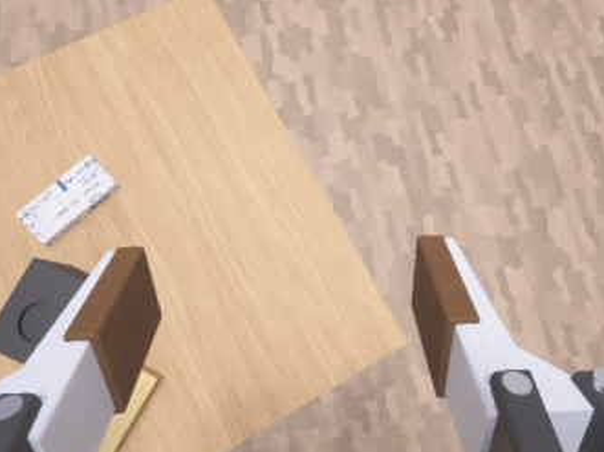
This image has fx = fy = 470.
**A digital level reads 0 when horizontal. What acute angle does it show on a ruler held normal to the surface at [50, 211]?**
90°

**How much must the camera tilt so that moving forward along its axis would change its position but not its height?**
79°

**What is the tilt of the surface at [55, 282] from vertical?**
89°

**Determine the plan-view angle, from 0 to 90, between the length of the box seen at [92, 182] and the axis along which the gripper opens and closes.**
43°

